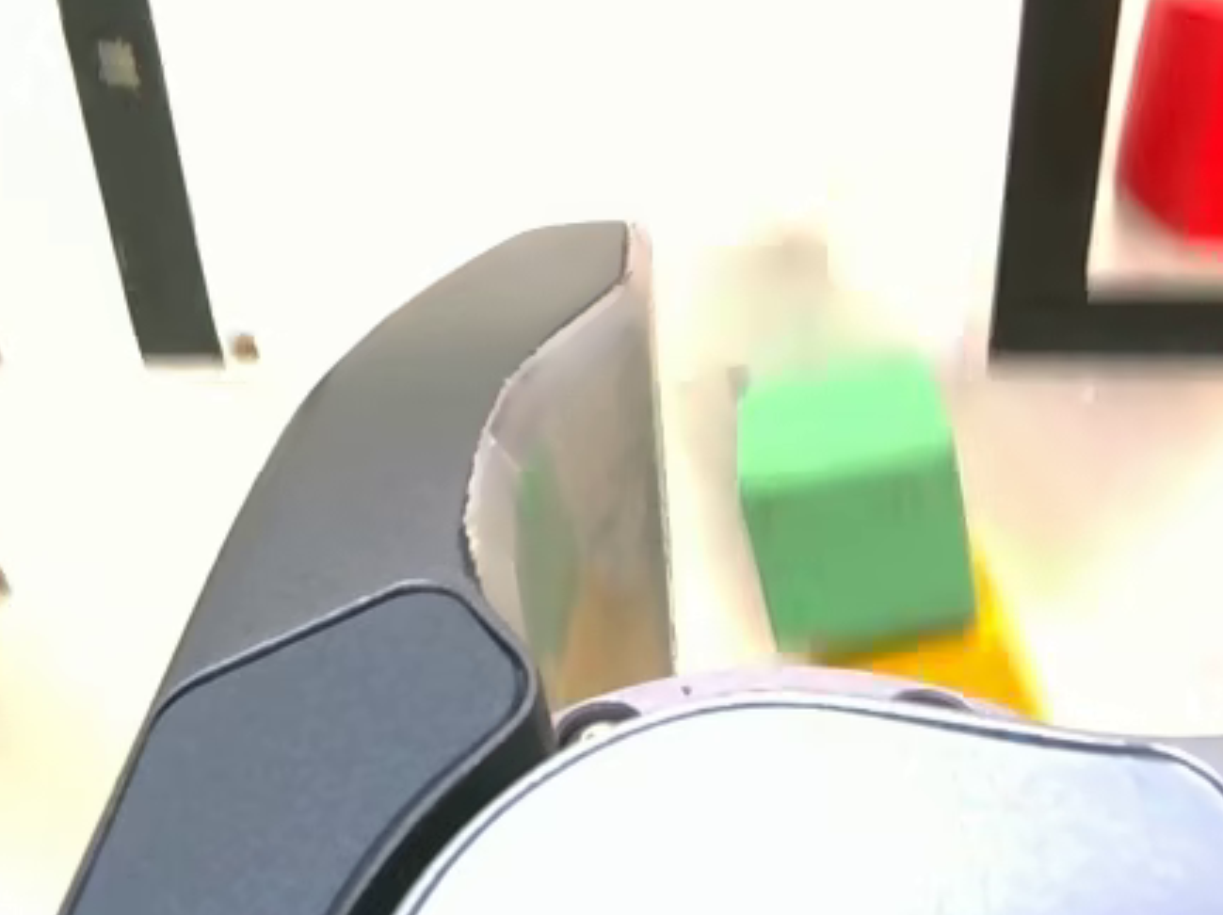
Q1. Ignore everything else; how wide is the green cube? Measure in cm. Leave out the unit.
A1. 4.0

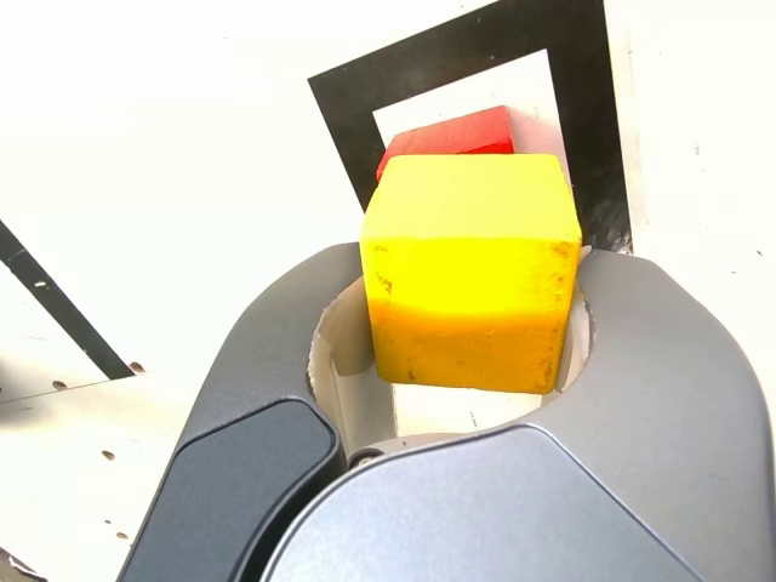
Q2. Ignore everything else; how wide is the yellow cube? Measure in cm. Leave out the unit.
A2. 4.0

